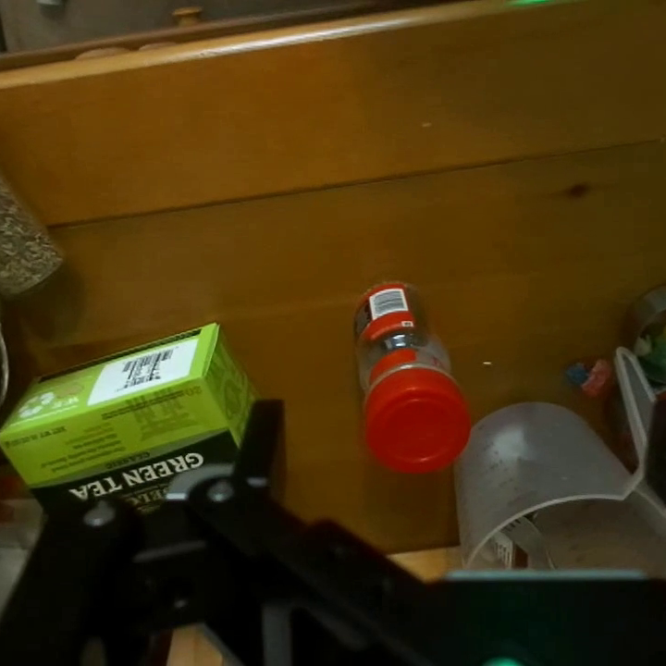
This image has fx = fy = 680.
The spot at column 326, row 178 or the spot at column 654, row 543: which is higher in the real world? spot at column 654, row 543
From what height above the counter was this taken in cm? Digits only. 40.5
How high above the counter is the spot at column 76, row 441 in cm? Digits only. 7.2
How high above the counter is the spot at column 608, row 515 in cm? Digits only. 4.3
